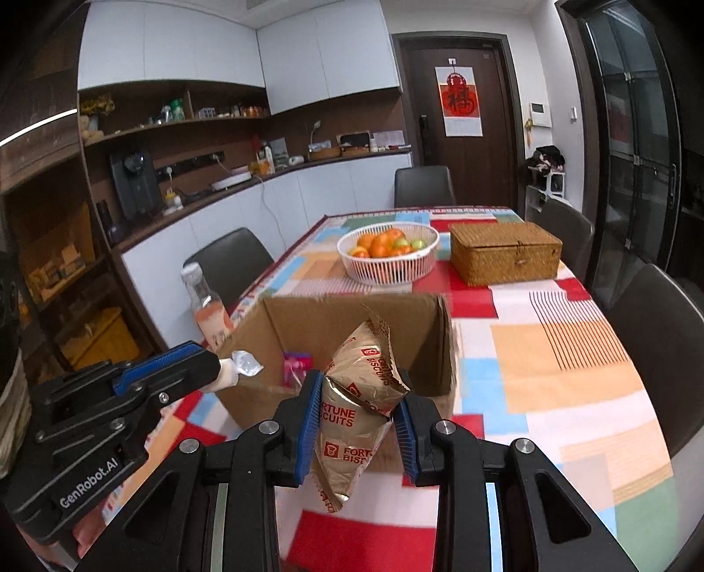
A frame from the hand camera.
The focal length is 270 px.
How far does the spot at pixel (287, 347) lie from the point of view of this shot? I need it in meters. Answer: 0.381 m
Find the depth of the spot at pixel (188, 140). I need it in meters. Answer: 1.296 m
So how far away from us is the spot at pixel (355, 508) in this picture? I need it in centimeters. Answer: 23.2 cm
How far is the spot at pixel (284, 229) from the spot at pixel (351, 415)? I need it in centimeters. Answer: 185.0 cm
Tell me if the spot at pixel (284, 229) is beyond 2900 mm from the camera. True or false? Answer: false
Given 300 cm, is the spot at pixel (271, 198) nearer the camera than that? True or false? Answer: true
